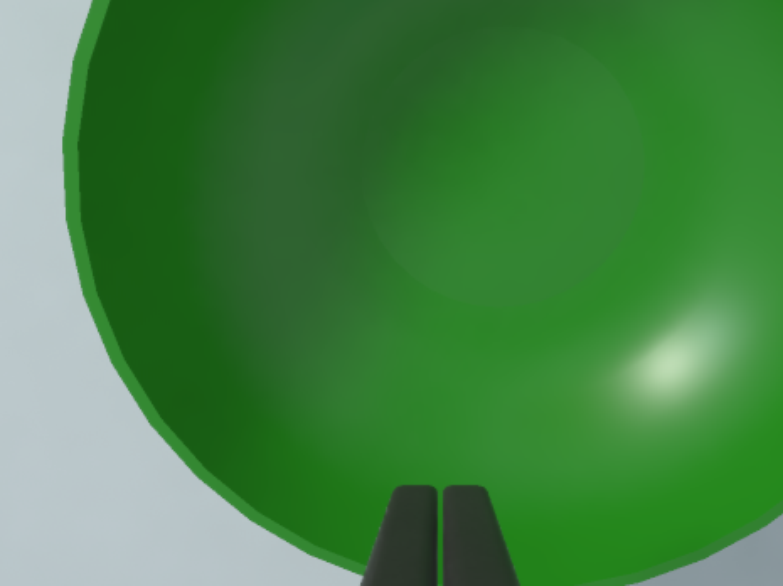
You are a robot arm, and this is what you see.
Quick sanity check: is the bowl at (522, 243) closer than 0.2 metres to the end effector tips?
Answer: Yes
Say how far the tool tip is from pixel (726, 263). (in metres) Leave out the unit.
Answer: 0.125
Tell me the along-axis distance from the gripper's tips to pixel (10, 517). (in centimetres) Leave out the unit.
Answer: 11.2
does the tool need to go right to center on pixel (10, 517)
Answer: No
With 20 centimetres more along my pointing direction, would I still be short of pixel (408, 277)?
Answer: No
